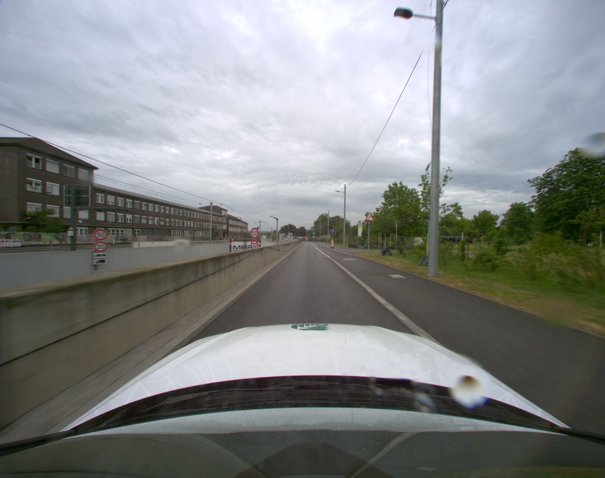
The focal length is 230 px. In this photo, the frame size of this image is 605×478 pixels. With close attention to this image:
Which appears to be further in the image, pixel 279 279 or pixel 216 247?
pixel 216 247

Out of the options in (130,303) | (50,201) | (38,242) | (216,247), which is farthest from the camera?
(50,201)

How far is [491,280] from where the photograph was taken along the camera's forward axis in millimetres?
7803

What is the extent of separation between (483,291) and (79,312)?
809 cm

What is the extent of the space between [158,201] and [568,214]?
8762 centimetres

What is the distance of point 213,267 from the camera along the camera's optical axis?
5.46 m

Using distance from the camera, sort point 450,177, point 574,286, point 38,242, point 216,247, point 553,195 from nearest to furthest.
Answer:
1. point 574,286
2. point 450,177
3. point 216,247
4. point 553,195
5. point 38,242

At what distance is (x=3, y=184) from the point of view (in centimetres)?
3464

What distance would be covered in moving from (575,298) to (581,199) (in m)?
34.6

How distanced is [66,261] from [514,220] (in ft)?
300

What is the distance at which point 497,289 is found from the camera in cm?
632

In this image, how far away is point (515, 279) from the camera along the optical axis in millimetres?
8281

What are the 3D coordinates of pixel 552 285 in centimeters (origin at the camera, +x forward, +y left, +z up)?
(704, -763, -147)

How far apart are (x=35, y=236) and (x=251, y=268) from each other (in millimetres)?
46246

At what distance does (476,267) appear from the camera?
11.5m

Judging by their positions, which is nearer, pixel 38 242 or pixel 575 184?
pixel 575 184

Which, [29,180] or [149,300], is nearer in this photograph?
[149,300]

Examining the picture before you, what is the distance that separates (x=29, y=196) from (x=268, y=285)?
51.9 metres

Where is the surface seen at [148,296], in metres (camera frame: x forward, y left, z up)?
(3.21, 2.24, -0.83)

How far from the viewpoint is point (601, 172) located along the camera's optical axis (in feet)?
89.6

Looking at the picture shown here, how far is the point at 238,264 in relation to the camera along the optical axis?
7.50 m

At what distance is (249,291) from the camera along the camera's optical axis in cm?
660

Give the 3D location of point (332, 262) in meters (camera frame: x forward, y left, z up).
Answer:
(14.19, -1.58, -1.57)
